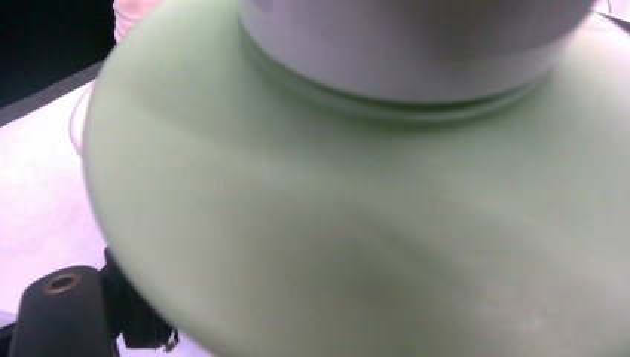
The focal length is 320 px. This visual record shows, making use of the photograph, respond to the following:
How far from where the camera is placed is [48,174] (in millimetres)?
318

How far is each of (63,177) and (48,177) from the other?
0.014 meters

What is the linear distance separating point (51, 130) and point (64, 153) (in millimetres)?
42

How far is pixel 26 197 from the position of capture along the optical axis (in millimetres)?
302

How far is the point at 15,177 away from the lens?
0.314m

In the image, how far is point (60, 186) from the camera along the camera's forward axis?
0.312 meters

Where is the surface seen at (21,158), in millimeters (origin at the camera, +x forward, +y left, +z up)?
(327, 299, 20)

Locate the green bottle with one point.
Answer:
(335, 223)

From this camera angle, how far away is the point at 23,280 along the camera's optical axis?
26.1 cm

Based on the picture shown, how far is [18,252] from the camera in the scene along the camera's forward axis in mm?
273

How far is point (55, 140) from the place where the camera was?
0.343 meters

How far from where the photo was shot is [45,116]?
0.361 m

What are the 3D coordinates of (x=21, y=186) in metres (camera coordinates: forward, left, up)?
(0.309, 0.282, -0.008)
